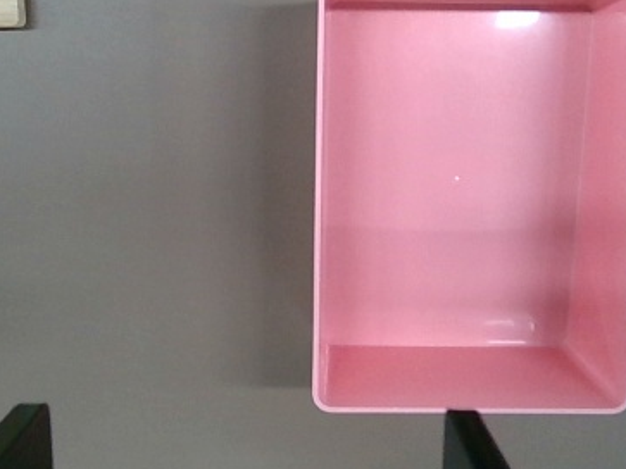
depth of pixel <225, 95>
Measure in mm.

554

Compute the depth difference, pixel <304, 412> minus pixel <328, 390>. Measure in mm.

90

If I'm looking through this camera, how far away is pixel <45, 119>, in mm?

555

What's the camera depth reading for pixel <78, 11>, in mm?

534

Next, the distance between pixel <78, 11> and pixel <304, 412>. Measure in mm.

404

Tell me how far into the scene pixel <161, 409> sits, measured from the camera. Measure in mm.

621

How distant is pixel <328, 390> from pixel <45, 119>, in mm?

325

